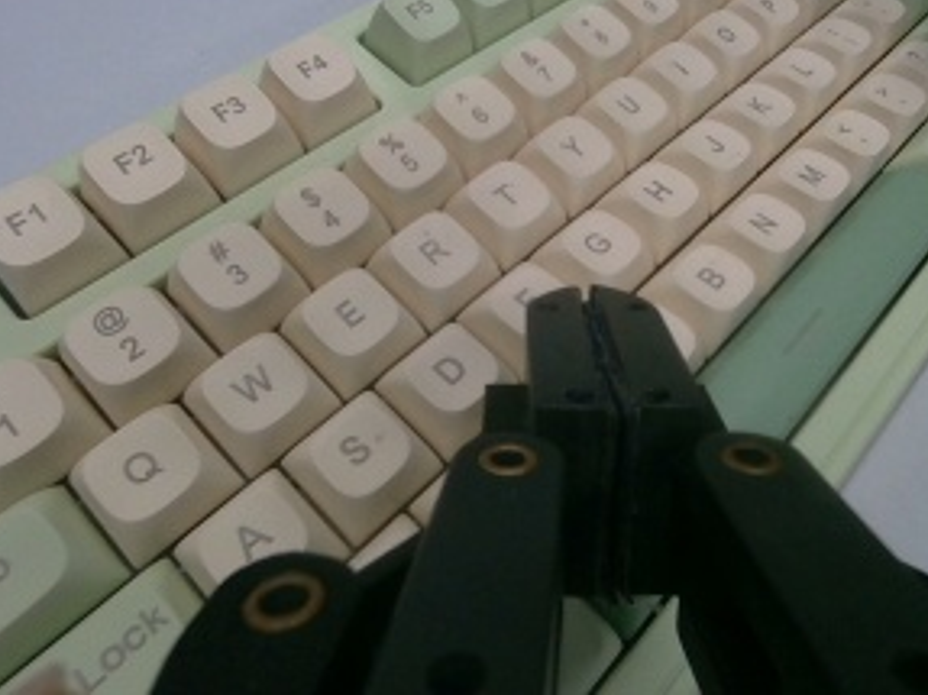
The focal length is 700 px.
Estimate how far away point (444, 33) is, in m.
0.15
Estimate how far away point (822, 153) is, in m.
0.15
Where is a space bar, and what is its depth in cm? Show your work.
Position in the image: (771, 373)
Endpoints: (797, 269), (872, 326)
Span in pixels = √((872 − 797)² + (326 − 269)²) = 94 px
True span ≈ 1.7 cm
Distance from the camera = focal length × true span ÷ span in pixels = 700 × 1.7 ÷ 94 = 12.7 cm
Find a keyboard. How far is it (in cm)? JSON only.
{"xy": [719, 117], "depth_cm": 15.4}
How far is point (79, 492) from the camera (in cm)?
10.0
